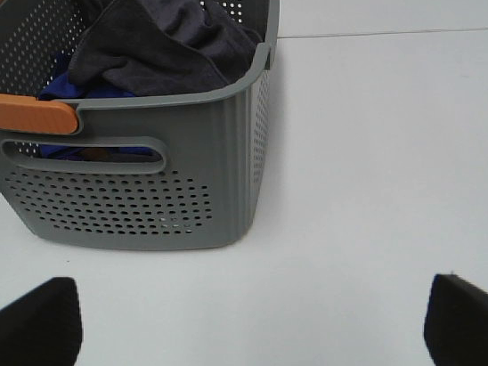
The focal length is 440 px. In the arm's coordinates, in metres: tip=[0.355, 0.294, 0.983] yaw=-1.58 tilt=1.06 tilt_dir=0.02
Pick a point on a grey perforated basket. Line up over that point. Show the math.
Grey perforated basket: pixel (149, 192)
Spot straight below the gripper: below the image
Offset right in the image ≈ -0.088 m
Offset up in the image ≈ 0.175 m
Image right, in the arm's axes = (cos(yaw), sin(yaw)) = (cos(-1.58), sin(-1.58)) = (-0.009, -1.000)
Image up, in the arm's axes = (-sin(yaw), cos(yaw)) = (1.000, -0.009)
Move = offset right · image right + offset up · image up = -0.088 · (-0.009, -1.000) + 0.175 · (1.000, -0.009) = (0.176, 0.086) m
Goal = tip + move = (0.355, 0.294) + (0.176, 0.086) = (0.531, 0.380) m
Length of the move = √(0.176² + 0.086²) = 0.196 m
Already lined up (within 0.02 m)? 0.196 ≥ 0.02, so no
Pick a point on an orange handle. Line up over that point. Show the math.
Orange handle: pixel (25, 114)
Spot straight below the gripper: below the image
Offset right in the image ≈ -0.150 m
Offset up in the image ≈ 0.171 m
Image right, in the arm's axes = (cos(yaw), sin(yaw)) = (cos(-1.58), sin(-1.58)) = (-0.009, -1.000)
Image up, in the arm's axes = (-sin(yaw), cos(yaw)) = (1.000, -0.009)
Move = offset right · image right + offset up · image up = -0.150 · (-0.009, -1.000) + 0.171 · (1.000, -0.009) = (0.172, 0.148) m
Goal = tip + move = (0.355, 0.294) + (0.172, 0.148) = (0.527, 0.442) m
Length of the move = √(0.172² + 0.148²) = 0.227 m
Already lined up (within 0.02 m)? 0.227 ≥ 0.02, so no
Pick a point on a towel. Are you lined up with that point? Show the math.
Towel: pixel (162, 42)
Spot straight below the gripper: below the image
Offset right in the image ≈ -0.099 m
Offset up in the image ≈ 0.368 m
Image right, in the arm's axes = (cos(yaw), sin(yaw)) = (cos(-1.58), sin(-1.58)) = (-0.009, -1.000)
Image up, in the arm's axes = (-sin(yaw), cos(yaw)) = (1.000, -0.009)
Move = offset right · image right + offset up · image up = -0.099 · (-0.009, -1.000) + 0.368 · (1.000, -0.009) = (0.369, 0.096) m
Goal = tip + move = (0.355, 0.294) + (0.369, 0.096) = (0.724, 0.390) m
Length of the move = √(0.369² + 0.096²) = 0.381 m
Lined up (within 0.02 m)? 0.381 ≥ 0.02, so no
